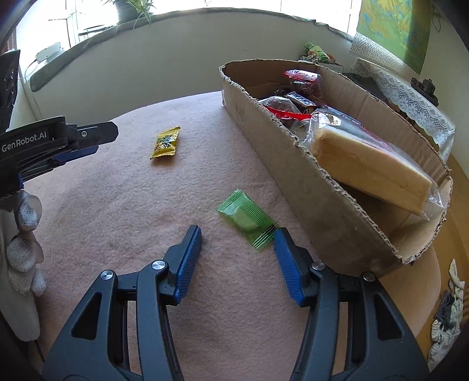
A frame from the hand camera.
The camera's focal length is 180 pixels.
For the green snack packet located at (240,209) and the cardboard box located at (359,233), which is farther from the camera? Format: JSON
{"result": "green snack packet"}

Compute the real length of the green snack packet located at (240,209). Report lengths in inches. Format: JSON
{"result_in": 1.8}

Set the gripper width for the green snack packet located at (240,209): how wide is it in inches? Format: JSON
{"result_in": 0.9}

